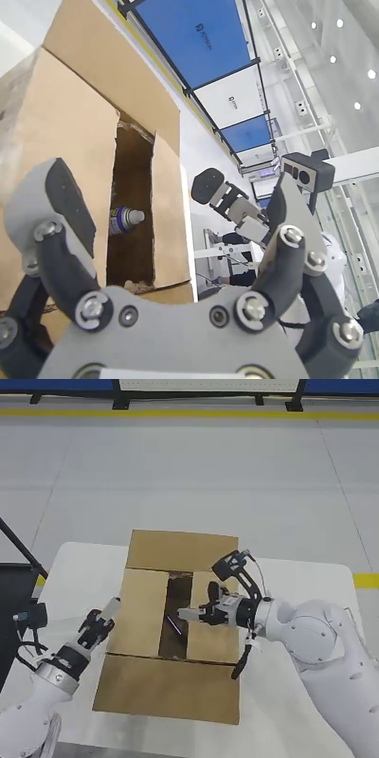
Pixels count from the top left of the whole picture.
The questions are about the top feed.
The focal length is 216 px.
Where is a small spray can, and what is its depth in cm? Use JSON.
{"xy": [125, 220], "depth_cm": 32.5}
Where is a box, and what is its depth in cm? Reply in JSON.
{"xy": [61, 138], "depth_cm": 20.7}
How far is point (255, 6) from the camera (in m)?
6.215
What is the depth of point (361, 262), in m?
5.313
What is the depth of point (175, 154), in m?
0.444
